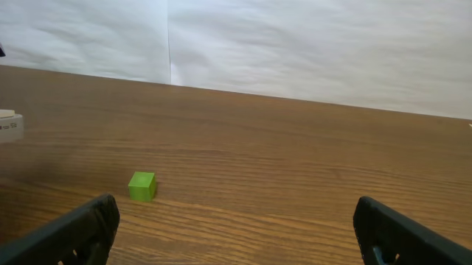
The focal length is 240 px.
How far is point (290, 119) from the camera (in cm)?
53.5
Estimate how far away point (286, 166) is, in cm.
39.7
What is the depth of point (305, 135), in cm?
48.3
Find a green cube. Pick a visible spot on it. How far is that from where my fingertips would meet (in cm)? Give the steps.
Where the fingertips would meet: pixel (235, 209), depth ~ 9.9 cm
Green cube: pixel (141, 186), depth ~ 30.5 cm
Ahead = object depth - fingertip depth = 30.5 - 9.9 = 20.6 cm
Right of the fingertips ~ -11.8 cm
Down from the fingertips ~ 3.5 cm
Straight-line distance = sqrt(ahead**2 + right**2 + down**2) = sqrt(20.6**2 + (-11.8)**2 + 3.5**2) = 24.0 cm
